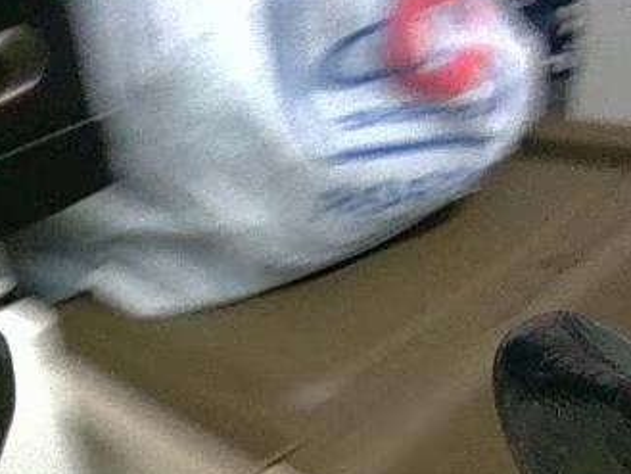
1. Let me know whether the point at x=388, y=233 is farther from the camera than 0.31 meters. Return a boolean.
true
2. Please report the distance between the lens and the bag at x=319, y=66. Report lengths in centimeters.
Somewhere near 37.0 centimeters.
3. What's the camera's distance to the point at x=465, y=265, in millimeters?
387 millimeters, roughly.
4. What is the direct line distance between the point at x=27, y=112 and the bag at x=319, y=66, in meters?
~0.137 meters
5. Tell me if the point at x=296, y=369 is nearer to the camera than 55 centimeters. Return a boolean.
true
